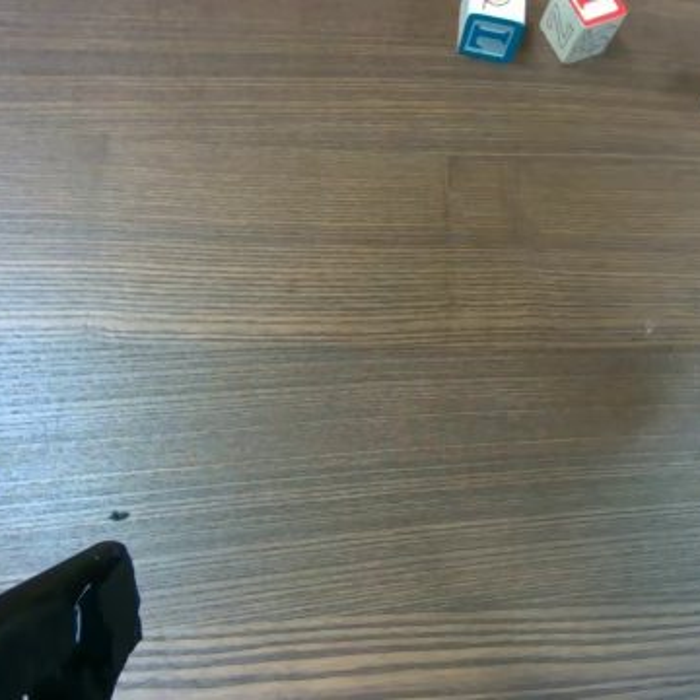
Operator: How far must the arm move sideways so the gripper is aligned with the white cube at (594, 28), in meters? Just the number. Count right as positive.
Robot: 0.078
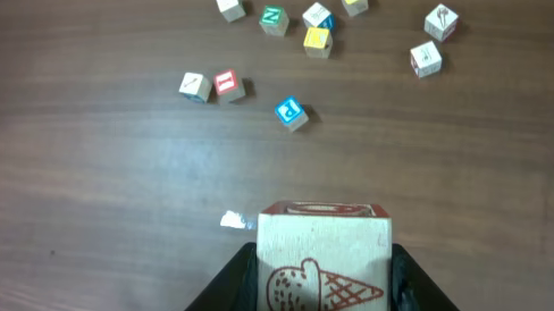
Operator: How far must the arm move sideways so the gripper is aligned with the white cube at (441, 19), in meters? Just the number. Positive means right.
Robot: 0.146
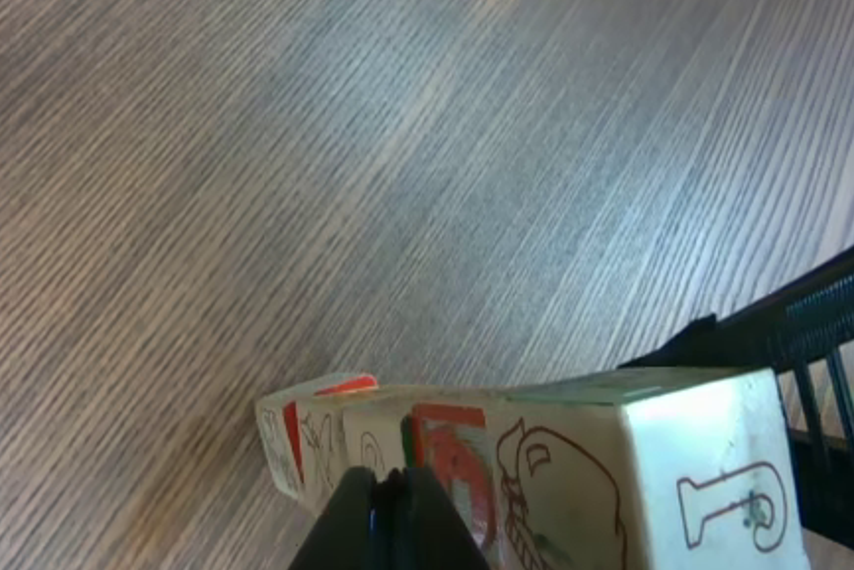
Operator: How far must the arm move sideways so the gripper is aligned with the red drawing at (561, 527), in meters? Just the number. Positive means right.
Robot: 0.023
